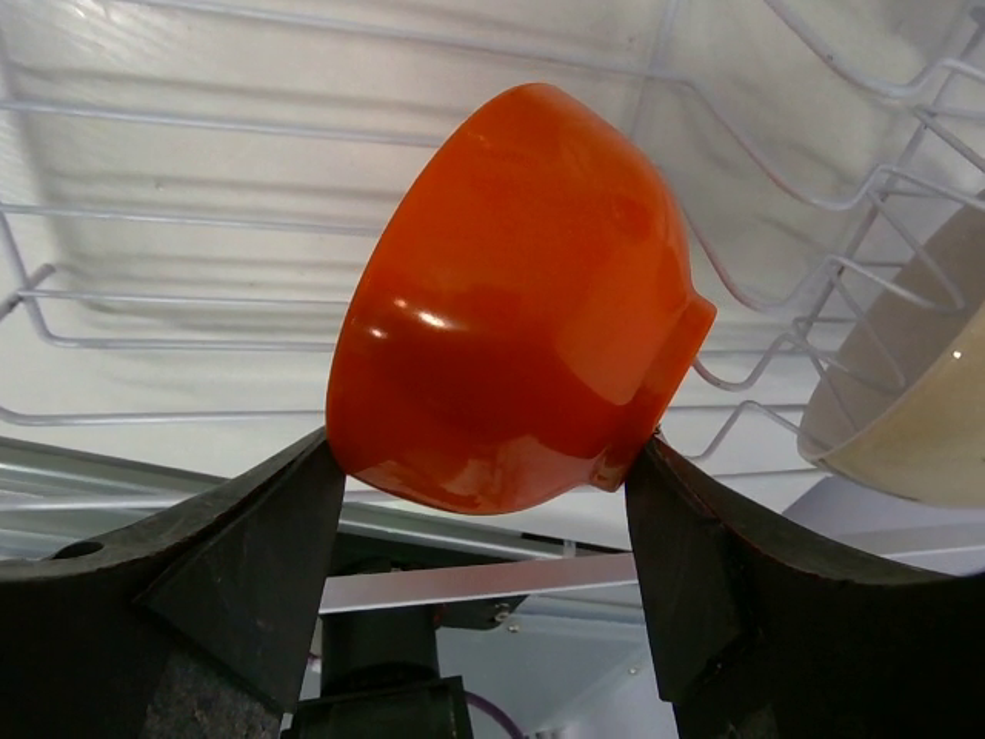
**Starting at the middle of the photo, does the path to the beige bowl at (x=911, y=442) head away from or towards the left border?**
Away from.

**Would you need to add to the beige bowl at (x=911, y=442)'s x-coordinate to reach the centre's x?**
No.

